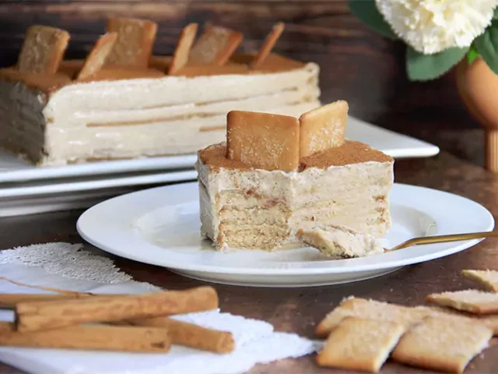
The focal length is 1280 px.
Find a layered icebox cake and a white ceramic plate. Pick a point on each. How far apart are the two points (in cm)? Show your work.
Layered icebox cake: pixel (291, 181), depth ≈ 70.2 cm
White ceramic plate: pixel (195, 257), depth ≈ 66.9 cm
Gap in the image plane ≈ 6.5 cm
Depth gap = 70.2 - 66.9 = 3.3 cm
Distance = √(gap in the image plane² + depth gap²) = √(6.5² + 3.3²) = 7.3 cm
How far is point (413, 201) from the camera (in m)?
0.782
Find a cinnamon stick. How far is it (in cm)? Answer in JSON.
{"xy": [112, 308], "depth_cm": 58.1}
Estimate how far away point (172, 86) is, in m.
0.877
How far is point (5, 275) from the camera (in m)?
0.675
